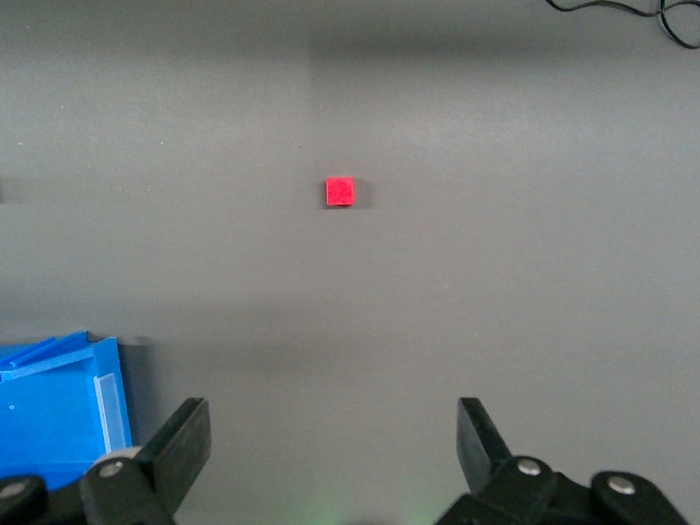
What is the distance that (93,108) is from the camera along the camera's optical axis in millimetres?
591

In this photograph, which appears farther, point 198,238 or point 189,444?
point 198,238

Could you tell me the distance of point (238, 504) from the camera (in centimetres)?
70.1

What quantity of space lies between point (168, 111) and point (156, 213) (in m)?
0.15

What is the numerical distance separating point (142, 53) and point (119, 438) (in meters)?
0.55

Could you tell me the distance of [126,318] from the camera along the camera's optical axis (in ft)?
2.13

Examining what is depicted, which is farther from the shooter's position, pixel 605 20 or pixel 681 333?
pixel 681 333

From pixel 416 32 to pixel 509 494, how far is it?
0.58m

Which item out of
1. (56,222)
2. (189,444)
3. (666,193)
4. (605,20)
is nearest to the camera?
(189,444)

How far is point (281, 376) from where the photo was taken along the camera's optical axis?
658 mm

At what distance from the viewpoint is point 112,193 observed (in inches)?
24.16

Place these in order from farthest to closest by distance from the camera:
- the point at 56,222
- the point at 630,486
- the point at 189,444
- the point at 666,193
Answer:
the point at 56,222
the point at 666,193
the point at 189,444
the point at 630,486

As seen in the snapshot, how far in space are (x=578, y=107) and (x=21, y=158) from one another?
78.9 cm

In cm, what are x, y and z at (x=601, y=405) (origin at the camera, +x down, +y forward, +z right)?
(21.7, 64.4, 38.1)

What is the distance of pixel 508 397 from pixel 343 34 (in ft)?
1.89

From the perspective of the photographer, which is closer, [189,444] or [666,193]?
[189,444]

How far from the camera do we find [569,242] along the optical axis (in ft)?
1.97

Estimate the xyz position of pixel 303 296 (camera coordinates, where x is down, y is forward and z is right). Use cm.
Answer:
(4.9, 63.1, -7.3)

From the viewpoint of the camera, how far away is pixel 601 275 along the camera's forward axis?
606 mm

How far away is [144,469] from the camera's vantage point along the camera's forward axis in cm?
11.3

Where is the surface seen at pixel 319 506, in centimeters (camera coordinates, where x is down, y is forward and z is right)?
(40.4, 69.9, -5.5)

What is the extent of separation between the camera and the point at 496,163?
0.58 meters

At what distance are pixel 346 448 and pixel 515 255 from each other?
40.1cm
